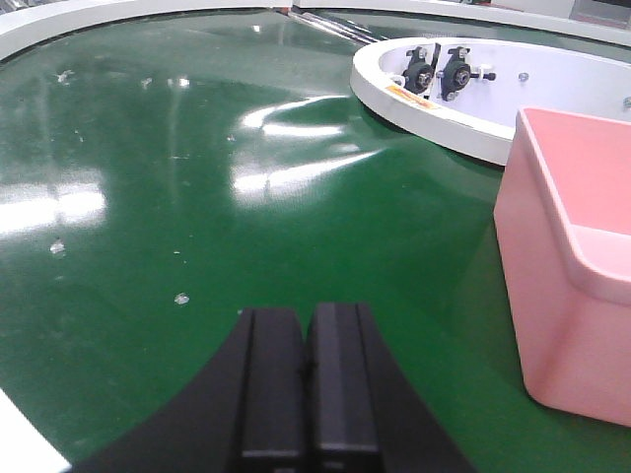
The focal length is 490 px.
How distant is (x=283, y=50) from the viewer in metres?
0.929

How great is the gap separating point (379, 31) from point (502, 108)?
362mm

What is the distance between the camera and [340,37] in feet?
3.550

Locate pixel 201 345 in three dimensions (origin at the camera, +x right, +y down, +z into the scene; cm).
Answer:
(-6.1, 7.7, 29.0)

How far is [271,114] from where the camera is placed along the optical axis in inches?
24.77

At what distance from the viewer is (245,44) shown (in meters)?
0.935

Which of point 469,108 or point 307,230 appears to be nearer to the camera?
point 307,230

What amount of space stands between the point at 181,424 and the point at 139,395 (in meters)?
0.205

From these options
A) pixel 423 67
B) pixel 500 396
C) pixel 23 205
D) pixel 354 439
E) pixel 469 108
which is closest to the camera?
pixel 354 439

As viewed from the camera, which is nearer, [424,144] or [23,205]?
[23,205]

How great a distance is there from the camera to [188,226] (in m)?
0.394

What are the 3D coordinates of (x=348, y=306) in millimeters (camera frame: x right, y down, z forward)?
(10, 21, 113)

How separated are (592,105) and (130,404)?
102.9 centimetres

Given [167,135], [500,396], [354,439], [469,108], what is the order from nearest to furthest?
1. [354,439]
2. [500,396]
3. [167,135]
4. [469,108]

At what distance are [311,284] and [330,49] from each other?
0.731 meters

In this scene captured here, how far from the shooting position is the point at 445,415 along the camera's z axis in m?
0.267

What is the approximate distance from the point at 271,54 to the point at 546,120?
59.2cm

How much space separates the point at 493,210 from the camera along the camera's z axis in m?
0.468

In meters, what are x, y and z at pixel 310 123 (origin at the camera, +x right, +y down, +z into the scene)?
(0.008, -0.117, 0.619)

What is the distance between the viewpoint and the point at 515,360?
0.306 m

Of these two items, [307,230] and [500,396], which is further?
[307,230]

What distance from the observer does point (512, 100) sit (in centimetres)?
103.5

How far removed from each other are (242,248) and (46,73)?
0.472 metres
